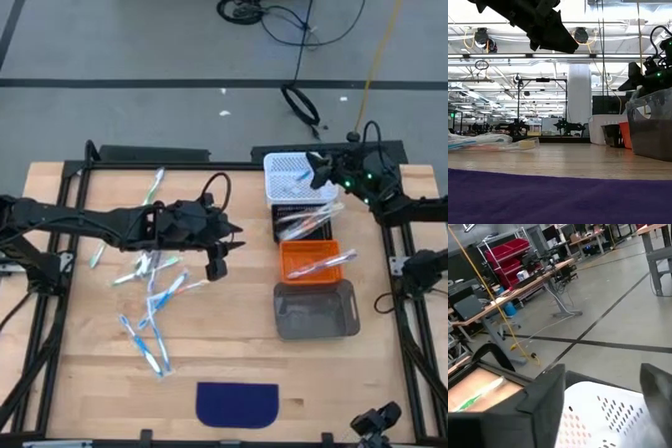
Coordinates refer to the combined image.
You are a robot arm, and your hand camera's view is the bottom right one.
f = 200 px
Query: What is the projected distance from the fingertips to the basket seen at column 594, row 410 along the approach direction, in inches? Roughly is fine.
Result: 4
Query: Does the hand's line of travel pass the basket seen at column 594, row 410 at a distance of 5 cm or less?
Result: no
